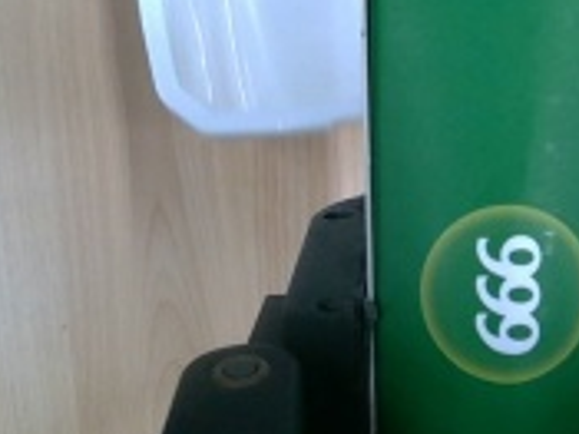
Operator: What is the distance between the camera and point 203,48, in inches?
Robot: 14.0
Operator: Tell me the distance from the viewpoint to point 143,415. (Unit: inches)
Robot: 14.4
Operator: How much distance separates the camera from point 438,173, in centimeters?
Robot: 7.5
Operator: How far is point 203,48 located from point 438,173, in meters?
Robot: 0.296
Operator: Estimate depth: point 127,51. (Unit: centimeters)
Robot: 36.0
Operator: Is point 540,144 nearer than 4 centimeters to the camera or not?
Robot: no
